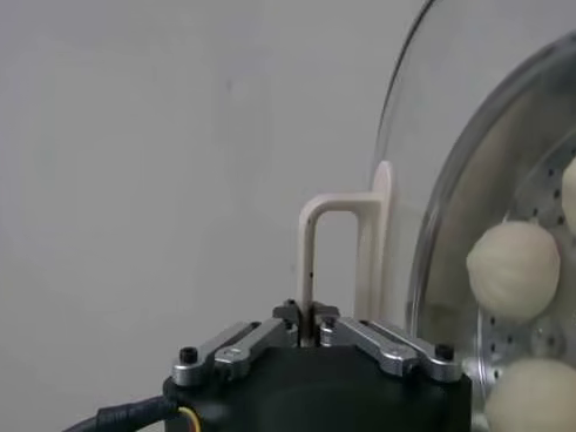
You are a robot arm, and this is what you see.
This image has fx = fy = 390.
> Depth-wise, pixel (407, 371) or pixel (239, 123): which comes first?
pixel (407, 371)
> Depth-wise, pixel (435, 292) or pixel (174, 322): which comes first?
pixel (435, 292)
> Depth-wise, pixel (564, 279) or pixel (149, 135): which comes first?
pixel (564, 279)
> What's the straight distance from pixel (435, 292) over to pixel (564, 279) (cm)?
11 centimetres
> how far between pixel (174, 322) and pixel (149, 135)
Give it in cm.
27 centimetres
